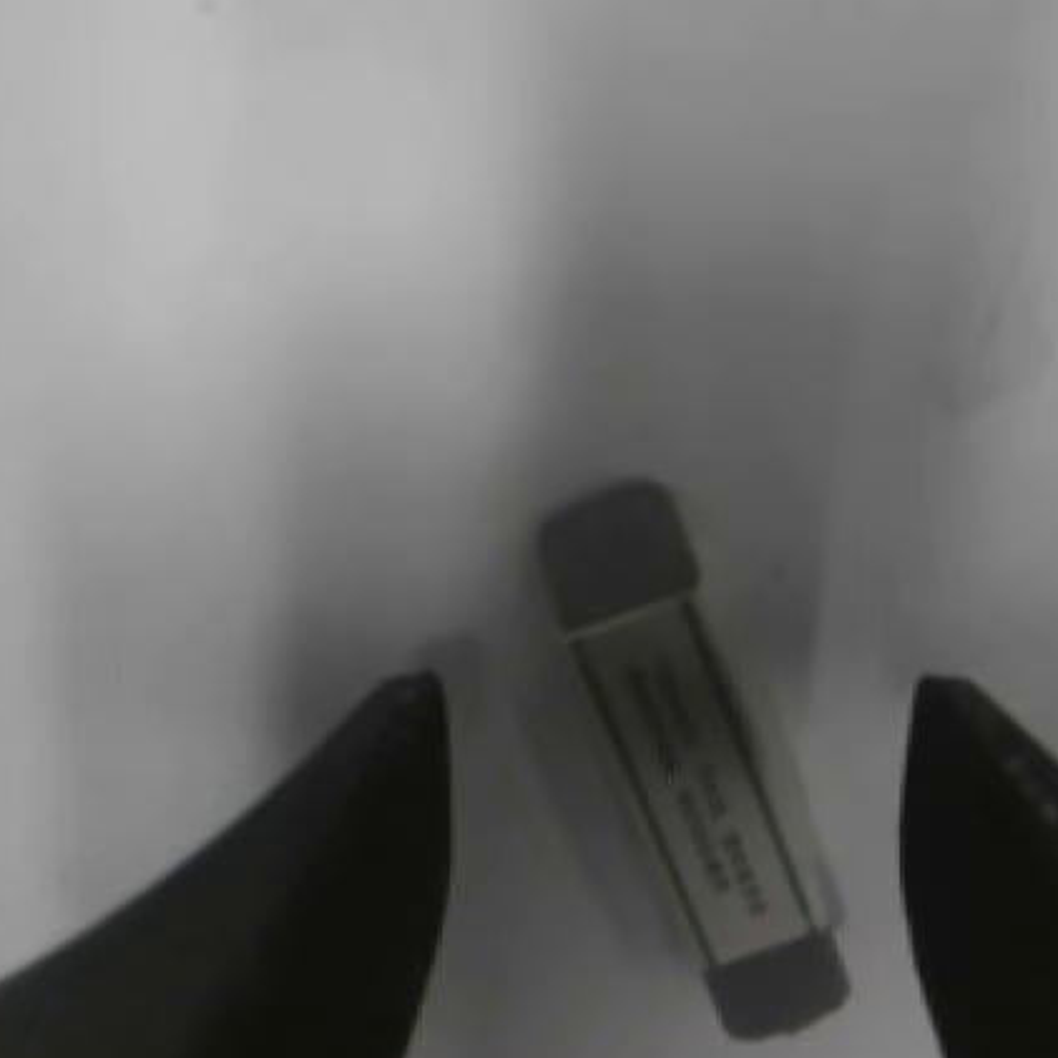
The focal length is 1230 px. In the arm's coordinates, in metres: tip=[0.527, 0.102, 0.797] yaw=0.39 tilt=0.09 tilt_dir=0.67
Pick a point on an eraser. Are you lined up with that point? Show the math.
Eraser: at (689, 760)
Spot straight below the gripper: (664, 732)
Error right in the picture ≈ 0.003 m
Error up in the picture ≈ -0.004 m
Picture right, in the arm's axes = (cos(yaw), sin(yaw)) = (cos(0.39), sin(0.39)) = (0.925, 0.380)
Picture up, in the arm's axes = (-sin(yaw), cos(yaw)) = (-0.380, 0.925)
Move = error right × picture right + error up × picture up = 0.003 × (0.925, 0.380) + (-0.004) × (-0.380, 0.925) = (0.004, -0.003) m
New position = tip + move = (0.527, 0.102) + (0.004, -0.003) = (0.531, 0.099) m
Length of the move = √(0.004² + (-0.003)²) = 0.005 m
Lined up (within 0.02 m)? 0.005 < 0.02, so yes
